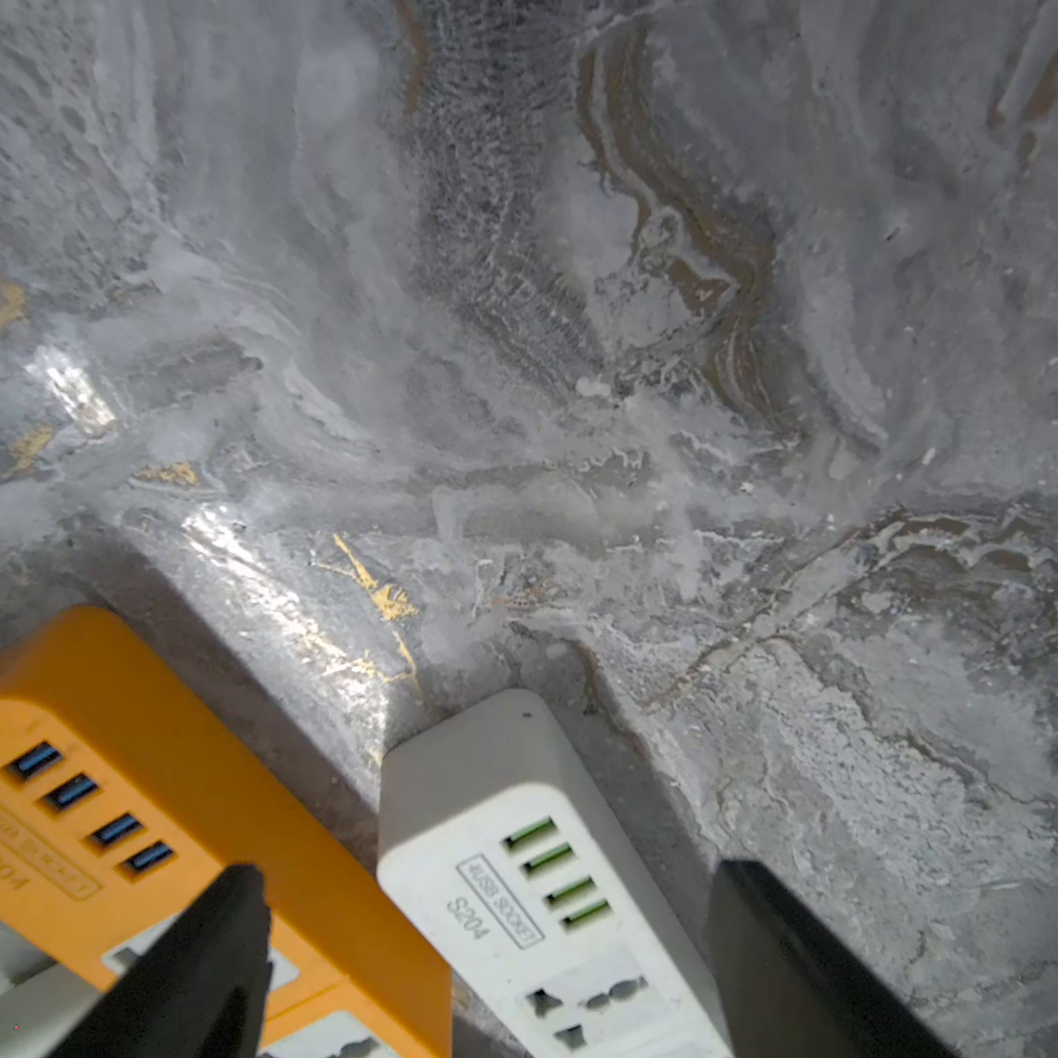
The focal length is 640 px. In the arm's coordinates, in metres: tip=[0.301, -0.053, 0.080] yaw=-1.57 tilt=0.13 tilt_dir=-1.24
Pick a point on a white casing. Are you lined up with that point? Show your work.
White casing: pixel (602, 988)
Going straight down, the gripper lands at: (459, 633)
Gap right in the picture ≈ 0.033 m
Gap up in the picture ≈ -0.088 m
Picture right, in the arm's axes = (cos(yaw), sin(yaw)) = (cos(-1.57), sin(-1.57)) = (0.001, -1.000)
Picture up, in the arm's axes = (-sin(yaw), cos(yaw)) = (1.000, 0.001)
Move = gap right * picture right + gap up * picture up = 0.033 * (0.001, -1.000) + (-0.088) * (1.000, 0.001) = (-0.088, -0.033) m
Goal = tip + move = (0.301, -0.053) + (-0.088, -0.033) = (0.213, -0.086) m
Length of the move = sqrt((-0.088)^2 + (-0.033)^2) = 0.094 m
Lined up (within 0.02 m)? 0.094 >= 0.02, so no
